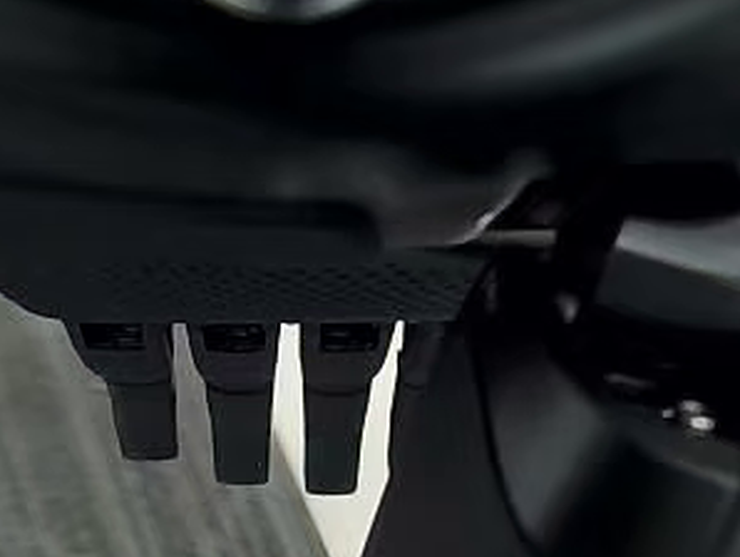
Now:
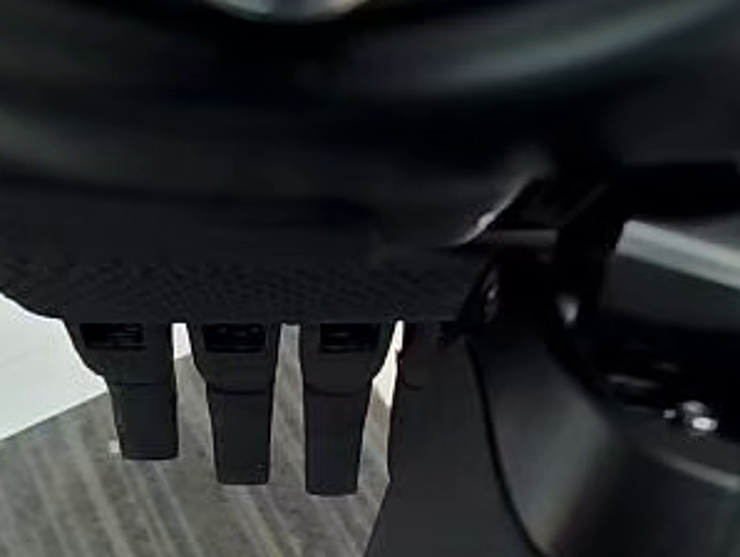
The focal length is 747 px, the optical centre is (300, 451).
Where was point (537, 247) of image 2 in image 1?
on the gripper
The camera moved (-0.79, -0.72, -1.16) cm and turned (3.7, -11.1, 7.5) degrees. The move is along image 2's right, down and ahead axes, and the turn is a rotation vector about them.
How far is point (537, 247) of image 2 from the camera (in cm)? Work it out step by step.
Same point in image 1: it moves with the camera, so can't triangulate
Estimated depth ~ 6.5 cm
